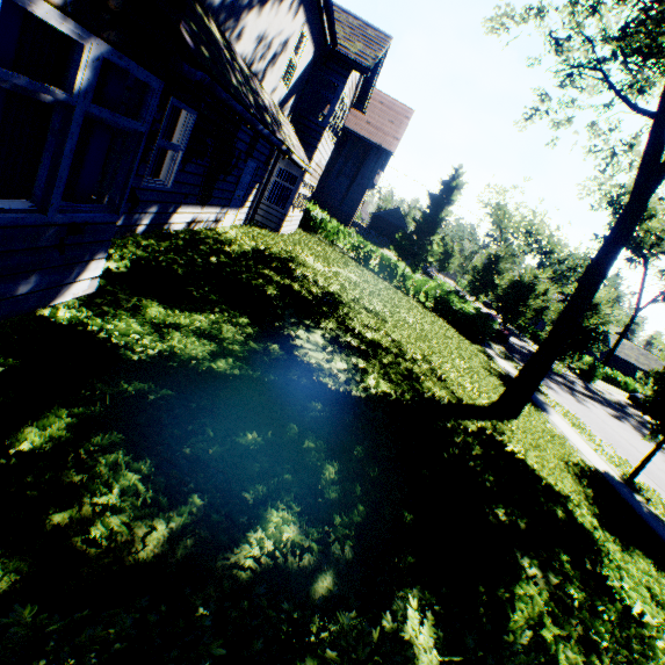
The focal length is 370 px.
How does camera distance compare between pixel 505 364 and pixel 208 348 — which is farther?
pixel 505 364

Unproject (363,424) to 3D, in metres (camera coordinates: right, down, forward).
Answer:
(0.46, 1.31, 5.35)

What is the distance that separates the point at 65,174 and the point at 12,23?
1.07 metres

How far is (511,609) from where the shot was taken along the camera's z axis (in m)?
3.66

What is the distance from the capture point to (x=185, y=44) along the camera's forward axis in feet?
13.0

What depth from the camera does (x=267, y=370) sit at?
530 cm

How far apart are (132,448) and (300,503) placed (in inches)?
58.5

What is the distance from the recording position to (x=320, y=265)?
50.1 ft

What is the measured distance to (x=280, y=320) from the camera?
7.27m

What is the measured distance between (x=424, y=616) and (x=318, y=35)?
1445 cm

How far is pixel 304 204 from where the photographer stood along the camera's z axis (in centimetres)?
1756

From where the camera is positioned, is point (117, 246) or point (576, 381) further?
point (576, 381)

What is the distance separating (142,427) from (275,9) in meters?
9.26

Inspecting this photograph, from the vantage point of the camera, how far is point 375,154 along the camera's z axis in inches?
1006

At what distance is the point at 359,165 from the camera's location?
25828mm

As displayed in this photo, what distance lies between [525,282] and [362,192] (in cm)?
1324

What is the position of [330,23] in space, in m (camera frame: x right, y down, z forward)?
(-0.06, -9.19, 10.78)

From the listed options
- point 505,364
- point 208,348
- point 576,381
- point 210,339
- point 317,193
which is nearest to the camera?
point 208,348

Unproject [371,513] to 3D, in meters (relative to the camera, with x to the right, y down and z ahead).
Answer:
(0.40, 1.82, 3.79)

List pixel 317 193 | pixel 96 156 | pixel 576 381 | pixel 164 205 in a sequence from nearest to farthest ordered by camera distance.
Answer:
pixel 96 156
pixel 164 205
pixel 317 193
pixel 576 381

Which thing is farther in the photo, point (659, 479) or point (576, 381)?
point (576, 381)

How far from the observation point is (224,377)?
4515mm

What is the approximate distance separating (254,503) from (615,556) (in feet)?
24.1
